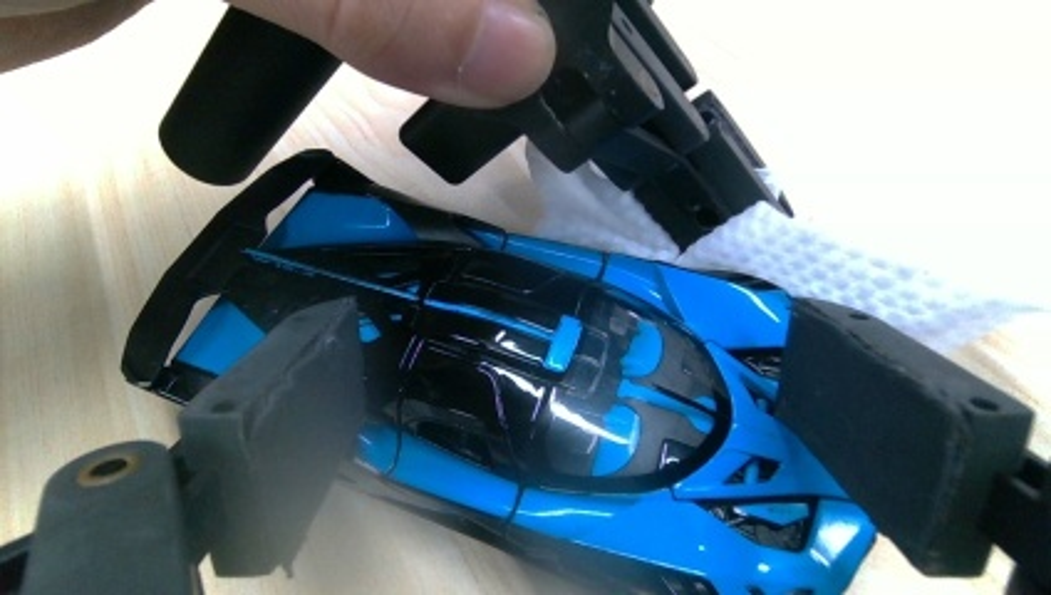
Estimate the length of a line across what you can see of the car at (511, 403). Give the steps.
Real span ≈ 6.3 cm
Edges: (473, 533), (559, 243)
Span in pixels = √((559 - 473)² + (533 - 243)²) = 302 px
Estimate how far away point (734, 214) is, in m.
0.121
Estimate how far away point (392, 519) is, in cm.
11.6
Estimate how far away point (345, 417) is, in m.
0.081
